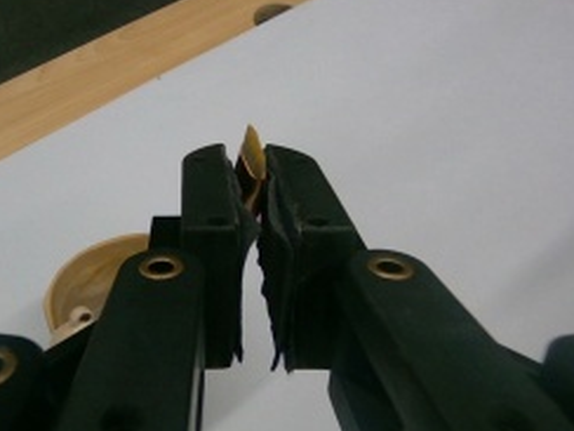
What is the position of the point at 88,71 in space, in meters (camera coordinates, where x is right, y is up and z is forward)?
(-0.184, 0.133, 0.449)

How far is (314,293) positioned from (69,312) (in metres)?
0.196

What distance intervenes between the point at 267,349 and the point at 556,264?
20.5 cm

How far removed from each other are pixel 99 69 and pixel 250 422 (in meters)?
0.335

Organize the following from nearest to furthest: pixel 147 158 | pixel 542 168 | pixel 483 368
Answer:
pixel 483 368 < pixel 147 158 < pixel 542 168

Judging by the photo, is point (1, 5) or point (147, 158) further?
point (1, 5)

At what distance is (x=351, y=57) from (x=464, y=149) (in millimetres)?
126

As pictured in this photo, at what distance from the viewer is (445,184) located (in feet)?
1.305

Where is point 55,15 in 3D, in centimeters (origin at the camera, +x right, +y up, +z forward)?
(-68.6, 59.5, 142.1)

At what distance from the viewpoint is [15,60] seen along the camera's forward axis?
1.309 m

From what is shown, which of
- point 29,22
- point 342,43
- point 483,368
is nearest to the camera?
point 483,368

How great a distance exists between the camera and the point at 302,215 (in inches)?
3.50

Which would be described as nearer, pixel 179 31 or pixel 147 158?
pixel 147 158

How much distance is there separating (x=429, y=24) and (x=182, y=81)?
0.775ft

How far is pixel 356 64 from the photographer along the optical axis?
0.456 m

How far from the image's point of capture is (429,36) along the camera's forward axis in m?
0.484

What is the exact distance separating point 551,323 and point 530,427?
0.329 metres

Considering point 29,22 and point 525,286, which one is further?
point 29,22

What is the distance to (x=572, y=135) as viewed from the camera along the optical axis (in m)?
0.435

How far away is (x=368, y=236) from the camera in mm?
367

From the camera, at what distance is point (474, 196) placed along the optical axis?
0.394 m

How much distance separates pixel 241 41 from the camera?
0.459m

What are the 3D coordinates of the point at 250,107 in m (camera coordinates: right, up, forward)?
(-0.031, 0.089, 0.419)
